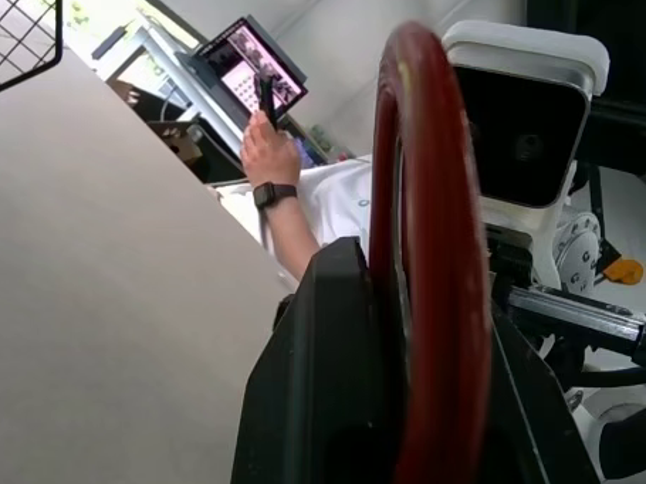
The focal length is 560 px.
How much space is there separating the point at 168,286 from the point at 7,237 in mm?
118

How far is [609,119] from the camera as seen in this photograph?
14.2cm

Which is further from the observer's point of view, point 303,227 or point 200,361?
point 303,227

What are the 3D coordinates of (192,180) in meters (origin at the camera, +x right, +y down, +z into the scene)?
(-0.141, -0.067, 0.606)

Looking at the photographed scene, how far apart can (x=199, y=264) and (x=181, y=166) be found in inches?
7.87

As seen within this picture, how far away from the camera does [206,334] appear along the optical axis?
371mm

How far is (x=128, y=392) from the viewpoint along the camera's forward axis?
0.263m

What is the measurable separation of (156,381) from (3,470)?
0.344 ft

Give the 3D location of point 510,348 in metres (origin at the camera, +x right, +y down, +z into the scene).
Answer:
(0.024, 0.013, 0.071)

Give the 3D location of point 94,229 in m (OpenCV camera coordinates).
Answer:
(-0.143, -0.008, 0.350)

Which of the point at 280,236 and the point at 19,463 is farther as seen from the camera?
the point at 280,236

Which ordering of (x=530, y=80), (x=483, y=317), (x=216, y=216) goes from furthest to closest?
(x=216, y=216) → (x=530, y=80) → (x=483, y=317)

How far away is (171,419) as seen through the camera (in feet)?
0.896

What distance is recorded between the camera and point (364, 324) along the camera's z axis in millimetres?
69

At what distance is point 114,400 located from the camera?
0.250 metres

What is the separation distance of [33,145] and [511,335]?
36.9cm

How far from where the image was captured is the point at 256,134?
0.993 m

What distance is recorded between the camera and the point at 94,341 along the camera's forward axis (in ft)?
0.885

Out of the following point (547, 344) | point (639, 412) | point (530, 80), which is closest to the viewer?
point (530, 80)

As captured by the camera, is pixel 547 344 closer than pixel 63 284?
Yes

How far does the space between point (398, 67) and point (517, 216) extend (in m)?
0.125

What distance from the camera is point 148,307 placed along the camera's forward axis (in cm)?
33.5
